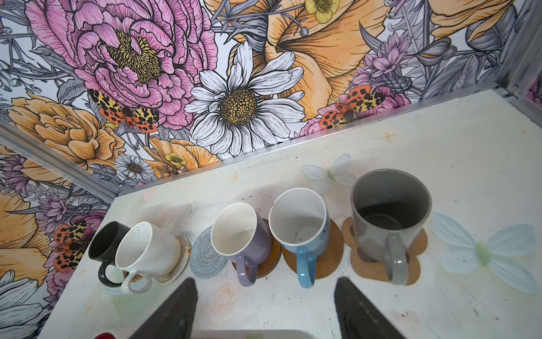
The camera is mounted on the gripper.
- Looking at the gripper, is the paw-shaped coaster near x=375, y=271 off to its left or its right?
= right
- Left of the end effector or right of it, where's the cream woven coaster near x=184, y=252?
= left
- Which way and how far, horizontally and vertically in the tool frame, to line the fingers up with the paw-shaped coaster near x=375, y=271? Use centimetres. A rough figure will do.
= right 17, then down 16
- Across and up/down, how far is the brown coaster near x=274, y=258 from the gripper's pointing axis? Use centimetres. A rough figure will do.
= right 2, then down 19
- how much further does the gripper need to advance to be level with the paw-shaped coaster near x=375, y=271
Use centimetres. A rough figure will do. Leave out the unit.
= 13
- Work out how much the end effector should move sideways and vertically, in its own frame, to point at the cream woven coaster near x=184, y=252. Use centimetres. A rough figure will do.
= left 19, then down 25
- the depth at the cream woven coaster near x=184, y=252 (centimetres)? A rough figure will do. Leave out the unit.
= 44
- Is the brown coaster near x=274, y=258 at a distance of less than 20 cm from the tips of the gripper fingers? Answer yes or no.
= No
